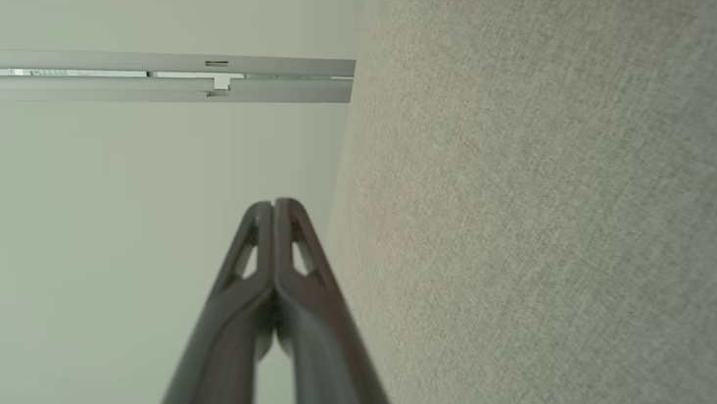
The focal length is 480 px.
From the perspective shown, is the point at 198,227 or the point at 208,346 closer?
the point at 208,346

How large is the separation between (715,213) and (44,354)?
46.91 inches

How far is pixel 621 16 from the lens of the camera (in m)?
0.17

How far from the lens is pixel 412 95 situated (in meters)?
0.30

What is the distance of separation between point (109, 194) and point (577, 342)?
800 mm

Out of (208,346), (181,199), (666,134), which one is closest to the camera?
(208,346)

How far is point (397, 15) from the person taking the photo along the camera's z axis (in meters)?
0.33

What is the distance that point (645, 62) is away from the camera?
0.16 meters

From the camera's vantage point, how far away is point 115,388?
3.590ft

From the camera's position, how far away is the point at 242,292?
0.248ft

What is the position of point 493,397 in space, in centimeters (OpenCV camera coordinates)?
(5.8, 8.6, 23.3)

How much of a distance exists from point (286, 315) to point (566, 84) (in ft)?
0.50

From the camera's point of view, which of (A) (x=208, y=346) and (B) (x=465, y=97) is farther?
(B) (x=465, y=97)

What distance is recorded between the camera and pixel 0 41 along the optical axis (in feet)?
2.03

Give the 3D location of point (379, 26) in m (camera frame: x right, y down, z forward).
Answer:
(0.016, -0.131, 0.366)

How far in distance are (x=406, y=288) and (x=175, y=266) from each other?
73.6 centimetres

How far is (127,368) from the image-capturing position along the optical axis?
1.06 meters

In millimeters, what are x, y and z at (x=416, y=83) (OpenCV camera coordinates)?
(35, -70, 298)

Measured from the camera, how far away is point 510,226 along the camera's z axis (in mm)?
218

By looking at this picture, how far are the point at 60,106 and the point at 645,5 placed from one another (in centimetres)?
77.4

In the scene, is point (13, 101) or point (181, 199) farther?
point (181, 199)

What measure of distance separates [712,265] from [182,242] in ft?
2.85

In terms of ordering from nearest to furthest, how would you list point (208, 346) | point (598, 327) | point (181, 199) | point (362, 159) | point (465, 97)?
point (208, 346), point (598, 327), point (465, 97), point (362, 159), point (181, 199)
